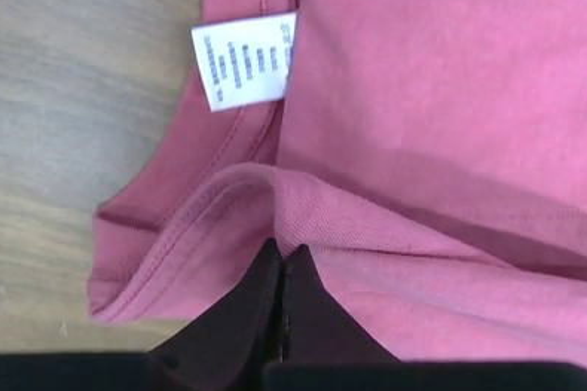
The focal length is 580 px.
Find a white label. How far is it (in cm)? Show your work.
Location: (244, 54)
Endpoints: (200, 69), (289, 56)
Span in the image = √((289 - 200)² + (69 - 56)²) = 90 px
Real span ≈ 2.8 cm
Distance from the camera = focal length · real span / span in the image = 580 · 2.8 / 90 = 18.0 cm
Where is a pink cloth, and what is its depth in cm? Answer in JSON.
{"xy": [525, 121], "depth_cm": 20.5}
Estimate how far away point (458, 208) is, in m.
0.21
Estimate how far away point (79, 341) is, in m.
0.22
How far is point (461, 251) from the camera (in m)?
0.19
